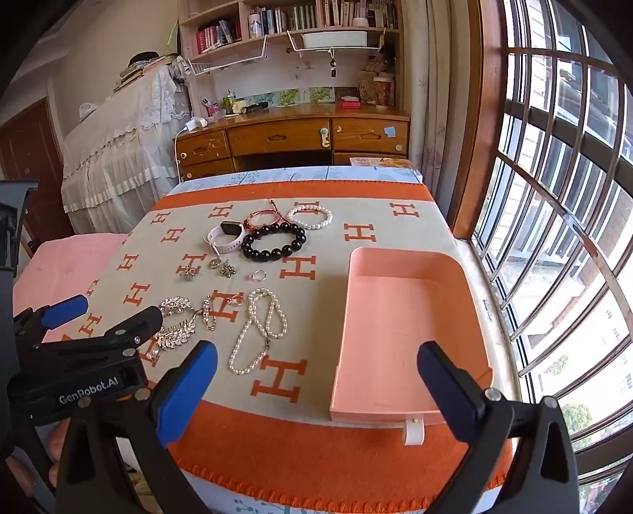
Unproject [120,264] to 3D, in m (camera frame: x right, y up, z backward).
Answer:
(-0.390, 0.016, -0.361)

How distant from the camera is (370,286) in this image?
0.913 ft

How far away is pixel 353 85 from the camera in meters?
1.118

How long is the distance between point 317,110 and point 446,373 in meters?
1.164

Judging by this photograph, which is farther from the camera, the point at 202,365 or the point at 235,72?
the point at 235,72

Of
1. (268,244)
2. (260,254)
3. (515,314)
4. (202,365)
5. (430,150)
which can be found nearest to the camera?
(202,365)

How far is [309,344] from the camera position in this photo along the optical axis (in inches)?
9.31

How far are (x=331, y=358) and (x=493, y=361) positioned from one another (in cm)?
17.5

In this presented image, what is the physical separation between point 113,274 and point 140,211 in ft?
3.942

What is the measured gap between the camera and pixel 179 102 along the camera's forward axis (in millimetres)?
986

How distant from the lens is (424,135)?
2.742 ft

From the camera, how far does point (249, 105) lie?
119.8 centimetres

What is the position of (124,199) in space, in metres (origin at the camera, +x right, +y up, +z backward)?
(-1.250, 0.475, -1.141)

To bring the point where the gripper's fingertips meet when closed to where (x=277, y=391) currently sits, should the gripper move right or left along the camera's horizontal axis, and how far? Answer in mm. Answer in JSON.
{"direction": "left", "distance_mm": 38}

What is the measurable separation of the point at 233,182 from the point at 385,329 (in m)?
0.502

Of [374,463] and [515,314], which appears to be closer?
[374,463]

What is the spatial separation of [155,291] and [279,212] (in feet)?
0.813

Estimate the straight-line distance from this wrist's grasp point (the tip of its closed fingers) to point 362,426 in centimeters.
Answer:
11.2

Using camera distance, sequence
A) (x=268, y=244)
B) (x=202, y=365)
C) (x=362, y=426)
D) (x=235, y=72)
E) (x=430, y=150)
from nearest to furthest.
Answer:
1. (x=202, y=365)
2. (x=362, y=426)
3. (x=268, y=244)
4. (x=430, y=150)
5. (x=235, y=72)

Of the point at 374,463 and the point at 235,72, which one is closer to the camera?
the point at 374,463

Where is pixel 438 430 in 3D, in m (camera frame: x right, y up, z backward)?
(0.106, -0.140, -0.160)

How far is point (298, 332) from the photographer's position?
0.812ft

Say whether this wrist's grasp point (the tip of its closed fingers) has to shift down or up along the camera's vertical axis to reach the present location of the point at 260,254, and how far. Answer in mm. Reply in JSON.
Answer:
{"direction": "up", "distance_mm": 60}

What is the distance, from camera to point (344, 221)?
0.381 meters

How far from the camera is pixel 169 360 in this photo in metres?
0.226

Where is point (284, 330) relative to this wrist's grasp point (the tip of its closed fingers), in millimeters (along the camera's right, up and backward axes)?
(-36, -24, -117)

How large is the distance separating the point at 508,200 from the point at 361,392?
759 millimetres
